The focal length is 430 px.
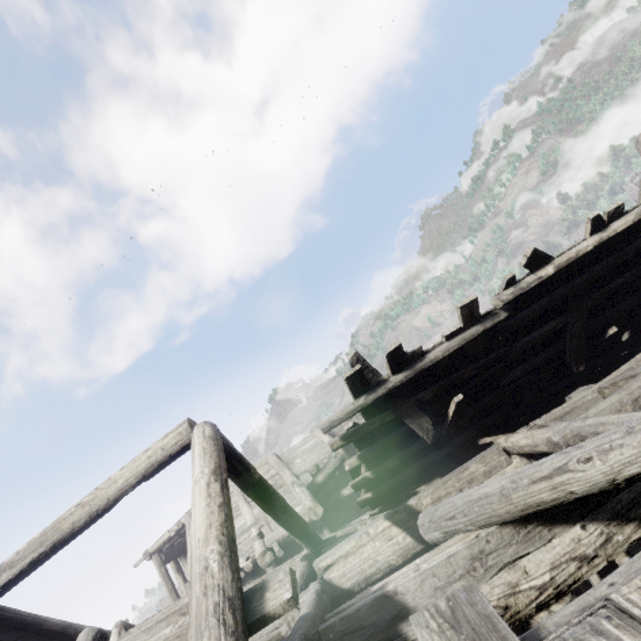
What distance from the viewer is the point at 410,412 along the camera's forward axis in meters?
8.40

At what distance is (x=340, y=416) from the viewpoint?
7.78 meters

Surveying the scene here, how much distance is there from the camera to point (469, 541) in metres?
4.51

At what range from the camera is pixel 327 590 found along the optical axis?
6.37 m

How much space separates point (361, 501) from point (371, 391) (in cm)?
318

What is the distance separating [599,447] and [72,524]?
7.24m

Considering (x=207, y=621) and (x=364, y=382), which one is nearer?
(x=207, y=621)

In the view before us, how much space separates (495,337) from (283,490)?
11.4 meters

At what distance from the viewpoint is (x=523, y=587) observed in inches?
167

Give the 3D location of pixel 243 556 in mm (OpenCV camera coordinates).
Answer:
(-2598, 7969, 13787)

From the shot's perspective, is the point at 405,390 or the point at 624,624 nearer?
the point at 624,624

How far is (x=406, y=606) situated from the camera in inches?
170

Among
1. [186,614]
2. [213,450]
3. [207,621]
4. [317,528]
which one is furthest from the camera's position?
[317,528]

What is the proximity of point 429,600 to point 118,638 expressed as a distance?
126 inches

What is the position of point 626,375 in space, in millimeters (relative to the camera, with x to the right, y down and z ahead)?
(5268, 1022, 7897)

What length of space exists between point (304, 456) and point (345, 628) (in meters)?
14.8

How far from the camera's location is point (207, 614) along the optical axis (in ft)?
10.5

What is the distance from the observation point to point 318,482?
17539 mm

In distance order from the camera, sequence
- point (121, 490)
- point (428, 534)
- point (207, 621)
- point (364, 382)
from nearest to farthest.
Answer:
point (207, 621) < point (428, 534) < point (121, 490) < point (364, 382)

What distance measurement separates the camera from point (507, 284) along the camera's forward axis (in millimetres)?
8103

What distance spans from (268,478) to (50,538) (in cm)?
1238

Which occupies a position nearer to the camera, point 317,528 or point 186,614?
point 186,614

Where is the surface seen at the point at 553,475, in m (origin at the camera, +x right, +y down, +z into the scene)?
(2.05, 1.41, 3.91)
